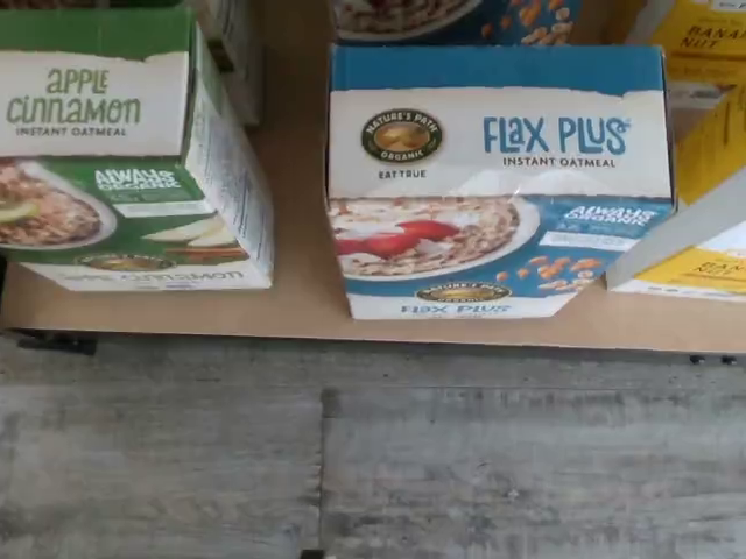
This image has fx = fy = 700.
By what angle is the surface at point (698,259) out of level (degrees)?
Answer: 88°
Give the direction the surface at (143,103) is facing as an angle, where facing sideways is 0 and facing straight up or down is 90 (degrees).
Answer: 87°
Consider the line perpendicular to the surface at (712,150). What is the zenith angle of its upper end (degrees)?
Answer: 89°
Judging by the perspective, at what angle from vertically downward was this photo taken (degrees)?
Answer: 13°
